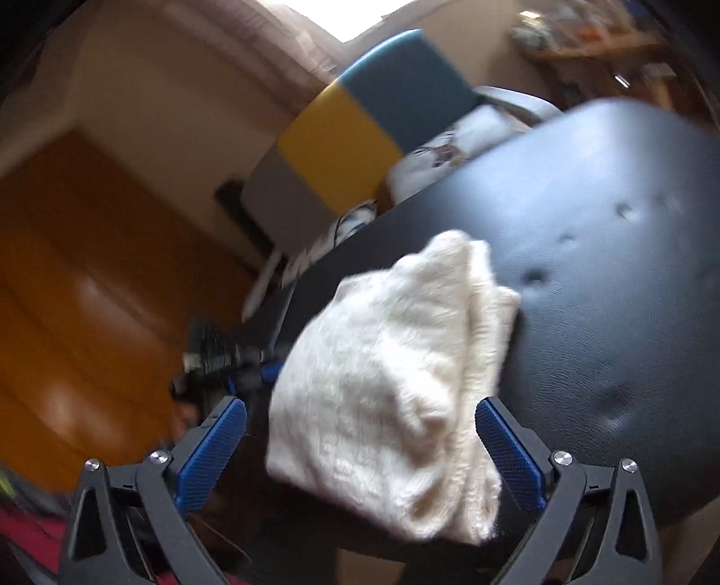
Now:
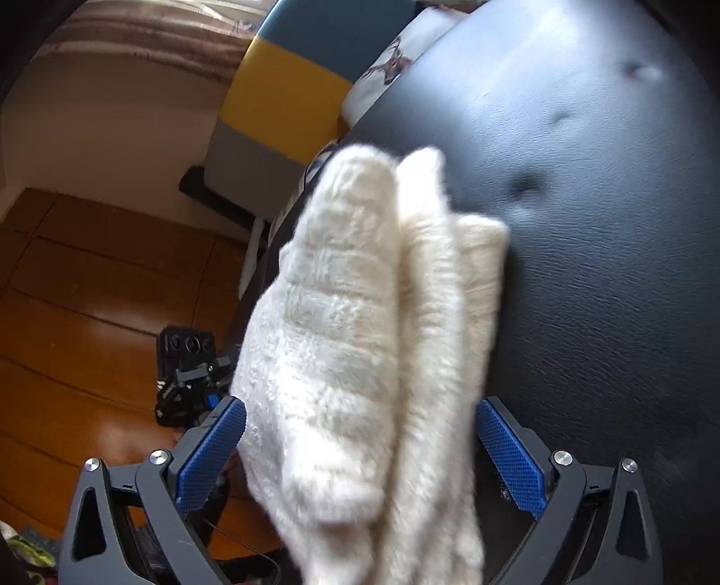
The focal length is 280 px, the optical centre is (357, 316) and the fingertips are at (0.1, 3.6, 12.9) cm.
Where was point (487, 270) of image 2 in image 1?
[505, 316]
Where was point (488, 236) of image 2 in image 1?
[511, 299]
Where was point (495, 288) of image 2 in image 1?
[509, 328]
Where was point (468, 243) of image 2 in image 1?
[501, 300]
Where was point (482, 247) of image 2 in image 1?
[507, 304]
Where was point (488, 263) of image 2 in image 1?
[508, 314]
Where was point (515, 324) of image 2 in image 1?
[518, 352]
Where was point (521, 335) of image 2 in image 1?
[522, 359]
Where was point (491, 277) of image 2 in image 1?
[508, 322]
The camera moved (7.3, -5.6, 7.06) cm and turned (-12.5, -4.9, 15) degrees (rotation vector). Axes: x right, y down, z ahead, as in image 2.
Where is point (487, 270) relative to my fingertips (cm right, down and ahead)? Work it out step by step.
Match in image 1: (505, 316)
Lens distortion: large, but it has little effect on this depth
Corrected for the turn = (505, 316) rotated by (12.5, 4.9, -15) degrees = (530, 207)
Shift in y = 207 - 270 = -63 px
Pixels from centre = 207 - 316 = -109 px
Depth = (focal length · move down - pixels from centre · move ahead) / shift = (280 · (-5.6) - (-109) · 7.06) / (-63) = (-1568 - (-769.54)) / (-63) = -798.46 / (-63) = 12.7 cm
Right of the camera ≈ 6.4 cm
Down from the camera ≈ -2.3 cm
Offset = (right, down, depth) - fingertips = (6.4, -2.3, 12.7) - (0.1, 3.6, 12.9) = (6.3, -5.9, -0.2) cm
Between the fingers? no
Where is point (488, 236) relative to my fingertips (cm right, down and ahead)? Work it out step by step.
Match in image 1: (511, 299)
Lens distortion: too large to triangulate
Depth by eye ≈ 12.4 cm
Right of the camera ≈ 6.5 cm
Down from the camera ≈ -4.0 cm
Offset = (right, down, depth) - fingertips = (6.5, -4.0, 12.4) - (0.1, 3.6, 12.9) = (6.4, -7.6, -0.5) cm
Between the fingers? no
